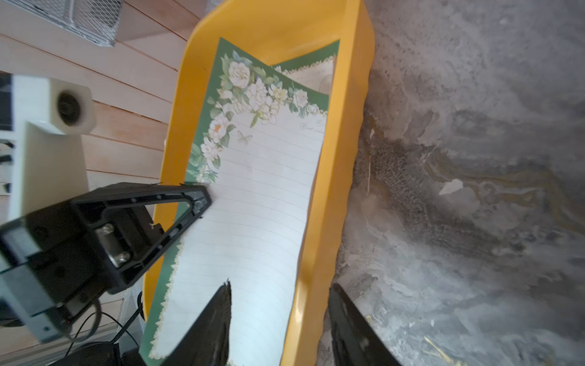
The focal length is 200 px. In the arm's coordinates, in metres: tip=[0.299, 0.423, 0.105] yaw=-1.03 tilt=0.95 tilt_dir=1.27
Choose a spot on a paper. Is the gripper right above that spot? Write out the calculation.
Paper: pixel (260, 127)
Spot straight below the gripper: (303, 289)
Error right in the picture ≈ -0.045 m
Error up in the picture ≈ 0.099 m
Picture right, in the arm's axes = (cos(yaw), sin(yaw)) = (cos(-1.03), sin(-1.03)) = (0.515, -0.857)
Picture up, in the arm's axes = (-sin(yaw), cos(yaw)) = (0.857, 0.515)
Move = error right × picture right + error up × picture up = -0.045 × (0.515, -0.857) + 0.099 × (0.857, 0.515) = (0.062, 0.090) m
Goal = tip + move = (0.299, 0.423) + (0.062, 0.090) = (0.361, 0.513) m
Distance to move = √(0.062² + 0.090²) = 0.109 m
Lined up (within 0.02 m)? 0.109 ≥ 0.02, so no
